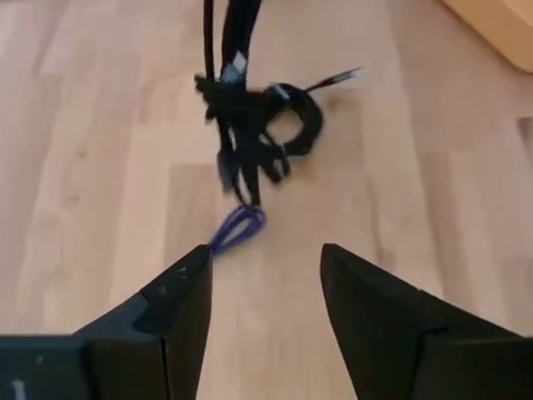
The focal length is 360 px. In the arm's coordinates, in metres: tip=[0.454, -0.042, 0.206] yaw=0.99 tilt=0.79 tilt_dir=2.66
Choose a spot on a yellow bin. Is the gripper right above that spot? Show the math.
Yellow bin: pixel (532, 28)
Where the gripper would land: (273, 331)
Offset right in the picture ≈ 0.236 m
Offset up in the picture ≈ 0.238 m
Picture right, in the arm's axes = (cos(yaw), sin(yaw)) = (cos(0.99), sin(0.99)) = (0.549, 0.836)
Picture up, in the arm's axes = (-sin(yaw), cos(yaw)) = (-0.836, 0.549)
Move = offset right * picture right + offset up * picture up = 0.236 * (0.549, 0.836) + 0.238 * (-0.836, 0.549) = (-0.069, 0.328) m
Goal = tip + move = (0.454, -0.042) + (-0.069, 0.328) = (0.385, 0.286) m
Length of the move = sqrt((-0.069)^2 + 0.328^2) = 0.335 m
Lined up (within 0.02 m)? 0.335 >= 0.02, so no
